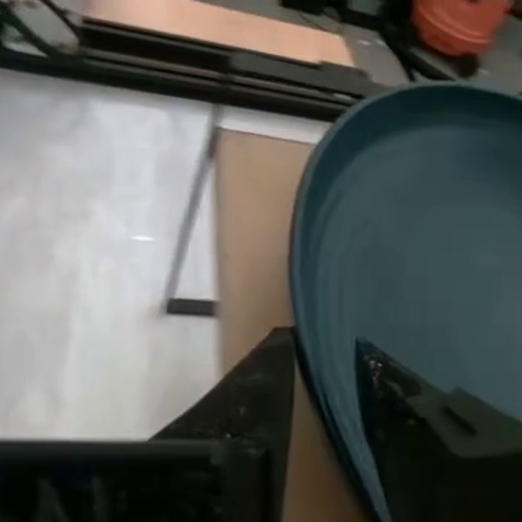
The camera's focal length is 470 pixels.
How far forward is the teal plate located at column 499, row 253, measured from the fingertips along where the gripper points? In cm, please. About 8.0 centimetres.
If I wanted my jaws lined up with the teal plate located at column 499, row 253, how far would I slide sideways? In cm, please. Just about 8.0 centimetres right.
